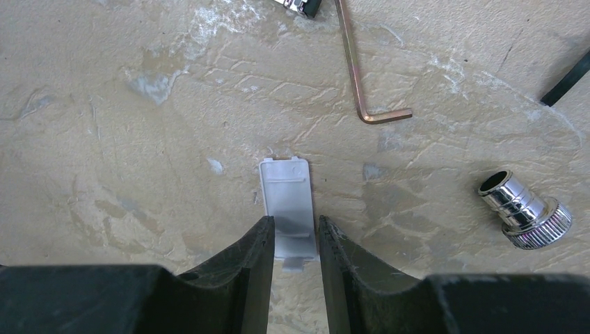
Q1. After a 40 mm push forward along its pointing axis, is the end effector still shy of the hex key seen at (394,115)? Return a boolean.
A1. False

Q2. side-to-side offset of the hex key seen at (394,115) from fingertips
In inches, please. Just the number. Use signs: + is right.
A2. 1.6

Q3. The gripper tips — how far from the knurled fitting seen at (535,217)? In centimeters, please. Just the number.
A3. 9.9

